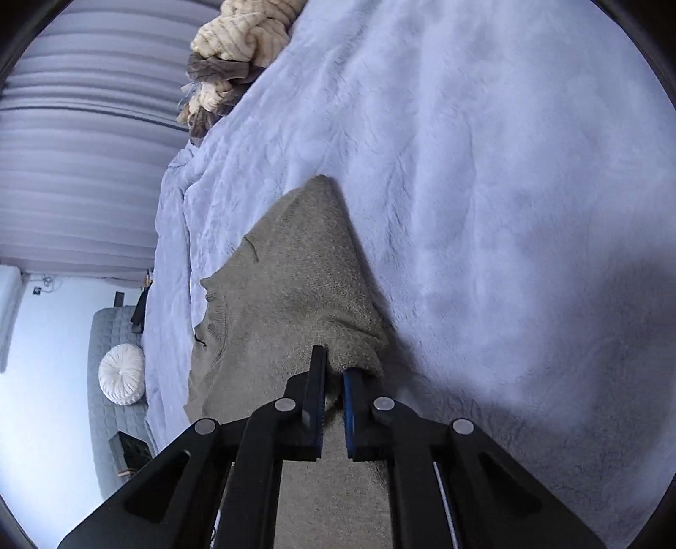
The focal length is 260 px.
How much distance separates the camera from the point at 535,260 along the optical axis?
7.8cm

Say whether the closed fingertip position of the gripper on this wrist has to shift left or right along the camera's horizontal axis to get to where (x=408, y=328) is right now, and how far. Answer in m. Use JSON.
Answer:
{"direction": "right", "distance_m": 0.037}

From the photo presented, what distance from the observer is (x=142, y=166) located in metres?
1.182

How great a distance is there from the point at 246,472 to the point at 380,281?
11.4 cm

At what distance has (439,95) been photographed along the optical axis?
0.111m

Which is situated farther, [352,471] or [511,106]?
[352,471]

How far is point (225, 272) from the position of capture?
0.893ft

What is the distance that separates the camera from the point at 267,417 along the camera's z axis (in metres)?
0.071

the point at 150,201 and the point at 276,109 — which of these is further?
the point at 150,201

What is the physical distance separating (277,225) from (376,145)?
9.8 cm

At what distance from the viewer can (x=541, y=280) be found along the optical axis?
7.6 cm

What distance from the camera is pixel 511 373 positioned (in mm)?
83

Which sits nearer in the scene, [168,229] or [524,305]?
[524,305]

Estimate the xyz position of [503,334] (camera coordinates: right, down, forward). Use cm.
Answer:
(6.9, 1.9, 8.8)

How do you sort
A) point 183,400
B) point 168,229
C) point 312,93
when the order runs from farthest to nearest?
1. point 168,229
2. point 183,400
3. point 312,93

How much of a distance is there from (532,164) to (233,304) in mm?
263

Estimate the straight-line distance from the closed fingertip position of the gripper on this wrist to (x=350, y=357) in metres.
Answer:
0.020

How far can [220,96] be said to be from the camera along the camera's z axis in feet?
1.251

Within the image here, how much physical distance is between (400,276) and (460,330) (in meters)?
0.043

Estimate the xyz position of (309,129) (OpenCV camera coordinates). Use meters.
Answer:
(-0.021, -0.140, 0.202)

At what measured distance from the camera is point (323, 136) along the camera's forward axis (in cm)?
18.9

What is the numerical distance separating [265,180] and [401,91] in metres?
0.169

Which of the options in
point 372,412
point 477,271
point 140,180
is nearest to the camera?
point 372,412

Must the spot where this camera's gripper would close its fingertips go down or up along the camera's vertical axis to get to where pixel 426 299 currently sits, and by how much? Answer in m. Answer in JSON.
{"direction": "up", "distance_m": 0.030}

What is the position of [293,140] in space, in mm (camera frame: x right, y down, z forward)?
(-38, -139, 219)

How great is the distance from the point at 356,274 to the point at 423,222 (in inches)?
1.83

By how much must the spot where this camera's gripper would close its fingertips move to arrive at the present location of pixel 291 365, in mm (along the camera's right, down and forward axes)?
(-28, 15, 32)
